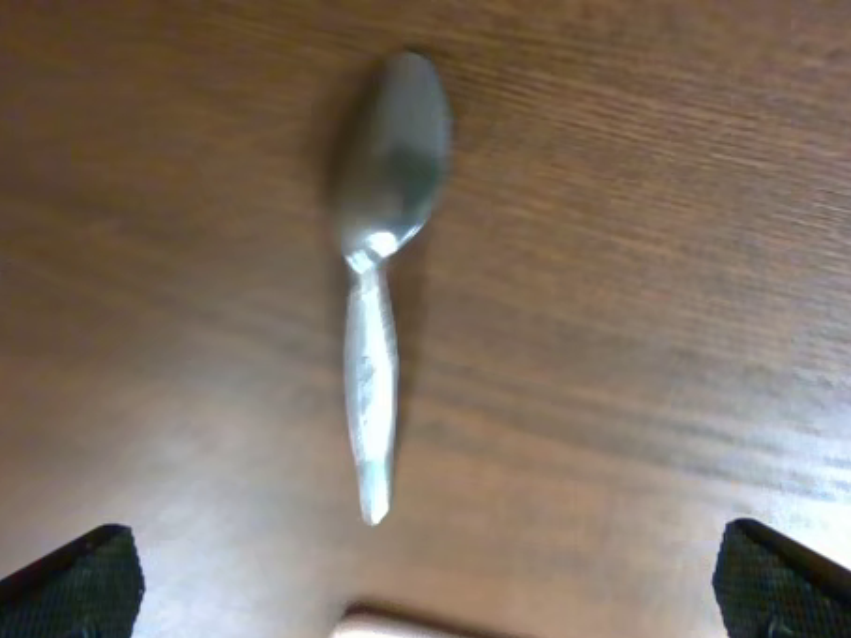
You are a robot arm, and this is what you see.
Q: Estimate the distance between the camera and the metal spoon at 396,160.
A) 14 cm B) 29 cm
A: A
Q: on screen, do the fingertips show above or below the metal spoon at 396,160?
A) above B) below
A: B
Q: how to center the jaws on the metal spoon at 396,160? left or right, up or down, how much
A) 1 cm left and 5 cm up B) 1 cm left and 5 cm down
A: A
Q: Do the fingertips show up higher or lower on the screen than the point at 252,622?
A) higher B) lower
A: A
